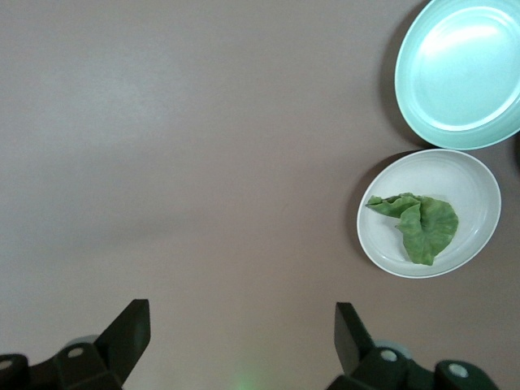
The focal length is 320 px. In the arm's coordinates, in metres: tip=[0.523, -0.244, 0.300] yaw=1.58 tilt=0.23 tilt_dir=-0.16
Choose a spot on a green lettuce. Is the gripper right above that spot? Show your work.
Green lettuce: at (428, 223)
Where the gripper would land: (263, 176)
Gap right in the picture ≈ 0.237 m
Gap up in the picture ≈ -0.067 m
Picture right, in the arm's axes = (cos(yaw), sin(yaw)) = (cos(1.58), sin(1.58)) = (-0.009, 1.000)
Picture up, in the arm's axes = (-sin(yaw), cos(yaw)) = (-1.000, -0.009)
Move = gap right × picture right + gap up × picture up = 0.237 × (-0.009, 1.000) + (-0.067) × (-1.000, -0.009) = (0.065, 0.238) m
New position = tip + move = (0.523, -0.244) + (0.065, 0.238) = (0.588, -0.006) m
Length of the move = √(0.065² + 0.238²) = 0.247 m
Lined up (within 0.02 m)? 0.247 ≥ 0.02, so no
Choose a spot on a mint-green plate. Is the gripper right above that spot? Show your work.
Mint-green plate: at (457, 68)
Where the gripper would land: (263, 176)
Gap right in the picture ≈ 0.250 m
Gap up in the picture ≈ 0.140 m
Picture right, in the arm's axes = (cos(yaw), sin(yaw)) = (cos(1.58), sin(1.58)) = (-0.009, 1.000)
Picture up, in the arm's axes = (-sin(yaw), cos(yaw)) = (-1.000, -0.009)
Move = gap right × picture right + gap up × picture up = 0.250 × (-0.009, 1.000) + 0.140 × (-1.000, -0.009) = (-0.142, 0.249) m
New position = tip + move = (0.523, -0.244) + (-0.142, 0.249) = (0.381, 0.005) m
Length of the move = √((-0.142)² + 0.249²) = 0.287 m
Lined up (within 0.02 m)? 0.287 ≥ 0.02, so no
